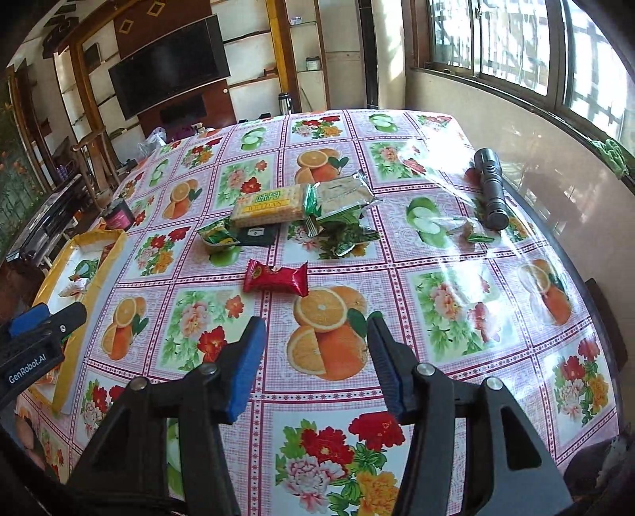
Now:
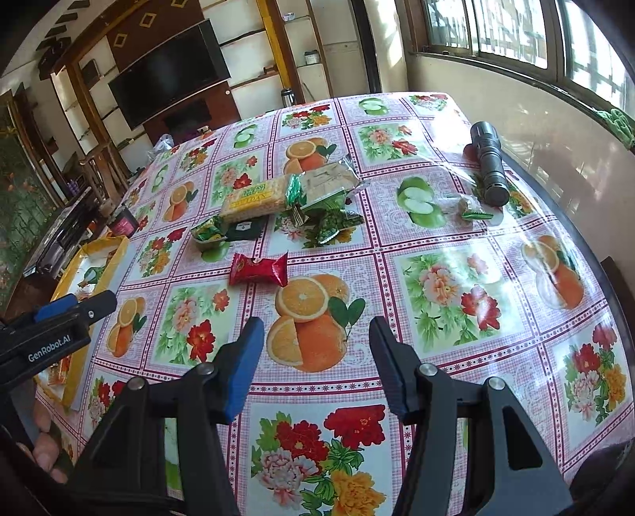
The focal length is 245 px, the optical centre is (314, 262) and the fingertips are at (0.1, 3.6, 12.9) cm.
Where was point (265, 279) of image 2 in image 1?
[283, 288]
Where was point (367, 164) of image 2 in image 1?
[378, 181]
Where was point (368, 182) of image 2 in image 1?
[380, 198]
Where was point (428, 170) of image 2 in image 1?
[435, 191]
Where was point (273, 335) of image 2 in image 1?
[294, 345]
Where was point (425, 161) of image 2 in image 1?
[433, 182]
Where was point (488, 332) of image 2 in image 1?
[491, 344]
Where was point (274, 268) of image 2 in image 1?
[294, 277]
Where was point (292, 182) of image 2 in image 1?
[308, 192]
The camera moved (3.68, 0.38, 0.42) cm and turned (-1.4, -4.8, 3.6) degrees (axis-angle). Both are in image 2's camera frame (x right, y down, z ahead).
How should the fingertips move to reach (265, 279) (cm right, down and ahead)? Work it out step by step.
Match in image 1: (283, 288)
Lens distortion: small
Corrected for the turn = (283, 288) rotated by (1.4, 4.8, -3.6) degrees = (305, 283)
Disparity in x = 305 - 265 = 40 px
Pixels from centre = 305 - 314 = -9 px
Depth = (focal length * move right - pixels from centre * move ahead) / disparity = (245 * 3.68 - (-9) * 0.42) / 40 = (901.6 - (-3.78)) / 40 = 905.38 / 40 = 22.6 cm
Right of the camera ~ -4.7 cm
Down from the camera ~ 1.6 cm
From the fingertips = (right, down, depth) - fingertips = (-4.7, 1.6, 22.6) - (0.1, 3.6, 12.9) = (-4.8, -2.0, 9.7) cm
Between the fingers? no
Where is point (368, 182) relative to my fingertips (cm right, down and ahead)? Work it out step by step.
Match in image 1: (380, 198)
Lens distortion: small
Corrected for the turn = (380, 198) rotated by (1.4, 4.8, -3.6) degrees = (399, 185)
Disparity in x = 399 - 368 = 31 px
Pixels from centre = 399 - 314 = 85 px
Depth = (focal length * move right - pixels from centre * move ahead) / disparity = (245 * 3.68 - 85 * 0.42) / 31 = (901.6 - 35.7) / 31 = 865.9 / 31 = 27.9 cm
Right of the camera ~ 6.4 cm
Down from the camera ~ -9.6 cm
From the fingertips = (right, down, depth) - fingertips = (6.4, -9.6, 27.9) - (0.1, 3.6, 12.9) = (6.3, -13.2, 15.0) cm
Between the fingers? no
